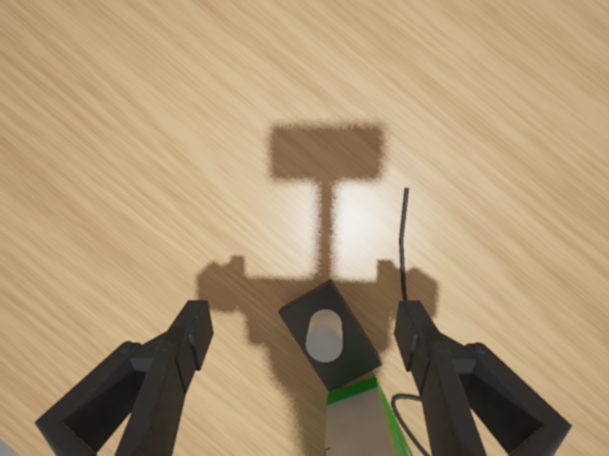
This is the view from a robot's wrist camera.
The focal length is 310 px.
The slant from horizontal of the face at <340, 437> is 90 deg.
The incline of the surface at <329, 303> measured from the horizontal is 0 deg.
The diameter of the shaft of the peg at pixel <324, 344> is 2.1 cm.
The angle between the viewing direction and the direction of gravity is 9 deg.
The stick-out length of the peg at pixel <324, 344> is 2.8 cm.
